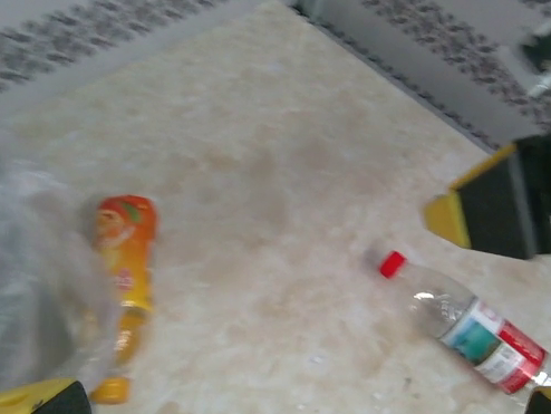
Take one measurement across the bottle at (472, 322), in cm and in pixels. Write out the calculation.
Physical size ≈ 5.8 cm
Endpoints: (453, 349), (486, 305)
Size in the image = √((486 − 453)² + (349 − 305)²) = 55 px
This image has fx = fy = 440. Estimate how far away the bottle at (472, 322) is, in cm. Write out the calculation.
Distance from the camera = focal length × physical size ÷ size in the image = 440 × 5.8 ÷ 55 = 46.4 cm
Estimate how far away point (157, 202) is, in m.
0.526
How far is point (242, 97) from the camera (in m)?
0.644
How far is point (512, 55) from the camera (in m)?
0.260
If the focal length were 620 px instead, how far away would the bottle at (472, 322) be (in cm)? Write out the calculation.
Distance from the camera = focal length × physical size ÷ size in the image = 620 × 5.8 ÷ 55 = 65.4 cm
